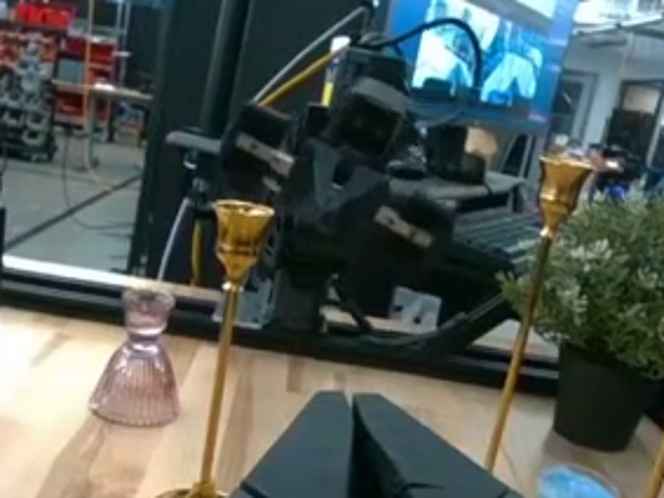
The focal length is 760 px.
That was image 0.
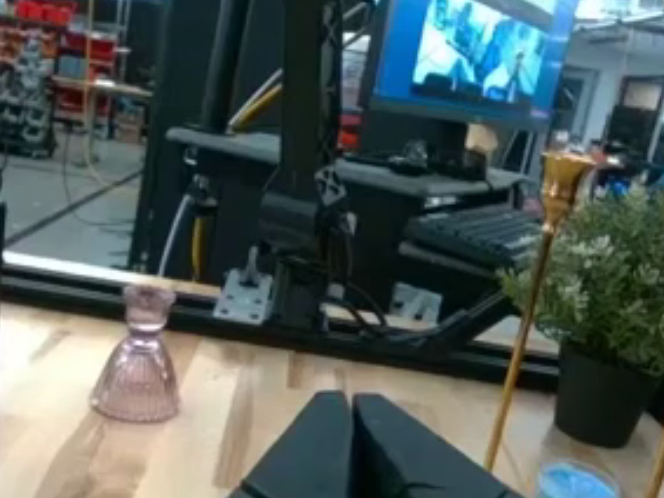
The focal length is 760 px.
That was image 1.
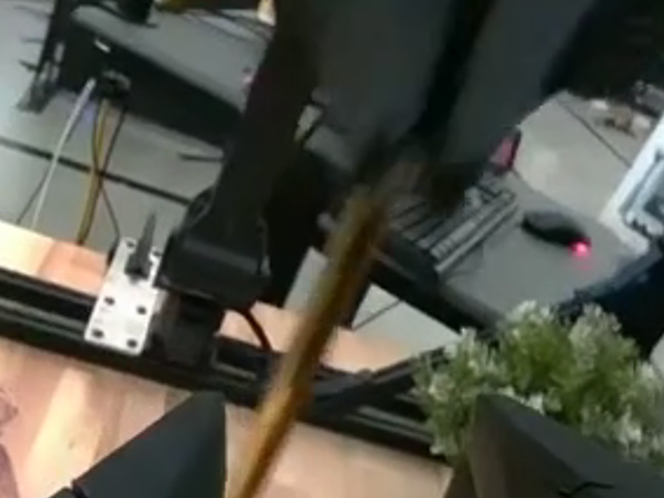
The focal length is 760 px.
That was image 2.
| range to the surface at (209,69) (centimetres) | 104.0 |
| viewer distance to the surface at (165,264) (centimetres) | 59.2 |
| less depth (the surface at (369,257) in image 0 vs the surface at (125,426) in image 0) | surface at (125,426) in image 0 |
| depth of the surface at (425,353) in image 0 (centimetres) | 79.5 |
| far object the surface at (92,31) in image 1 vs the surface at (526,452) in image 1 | surface at (92,31) in image 1 |
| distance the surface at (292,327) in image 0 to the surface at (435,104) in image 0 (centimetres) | 57.4 |
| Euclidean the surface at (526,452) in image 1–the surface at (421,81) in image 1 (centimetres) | 69.7 |
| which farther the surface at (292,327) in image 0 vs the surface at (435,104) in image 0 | surface at (435,104) in image 0 |
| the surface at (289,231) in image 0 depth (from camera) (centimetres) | 74.7 |
